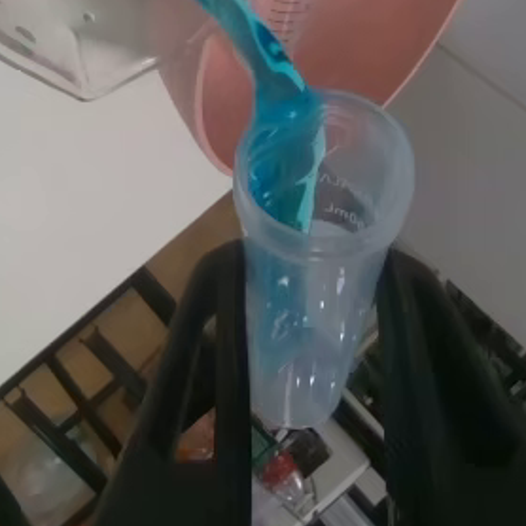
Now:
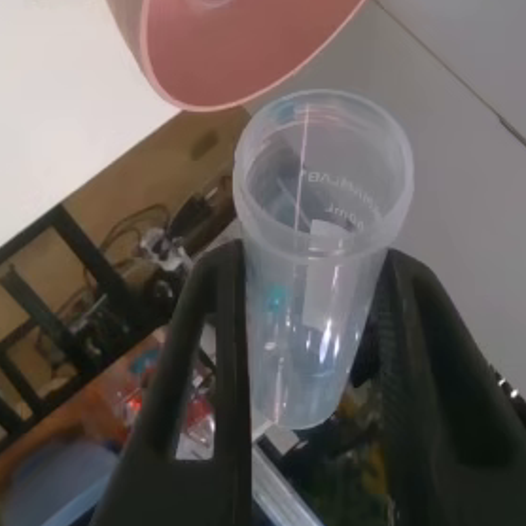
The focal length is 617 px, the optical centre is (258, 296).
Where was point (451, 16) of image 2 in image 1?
[524, 56]
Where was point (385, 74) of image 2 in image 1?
[457, 119]
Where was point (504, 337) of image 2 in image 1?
out of view
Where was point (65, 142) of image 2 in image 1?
[135, 216]
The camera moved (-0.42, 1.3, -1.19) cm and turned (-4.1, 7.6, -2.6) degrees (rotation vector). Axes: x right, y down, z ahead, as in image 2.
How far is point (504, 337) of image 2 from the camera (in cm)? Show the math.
Match in image 1: out of view, so can't triangulate
Depth ≈ 63.6 cm
